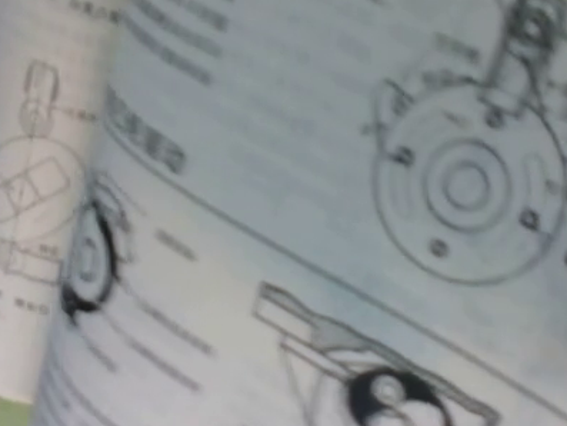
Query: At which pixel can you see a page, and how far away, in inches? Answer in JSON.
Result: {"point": [429, 127], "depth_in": 5.6}
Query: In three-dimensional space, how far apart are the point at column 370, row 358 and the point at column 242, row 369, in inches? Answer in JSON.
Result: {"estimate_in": 1.2}
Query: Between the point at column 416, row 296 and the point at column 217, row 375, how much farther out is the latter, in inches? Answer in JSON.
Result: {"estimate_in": 1.1}
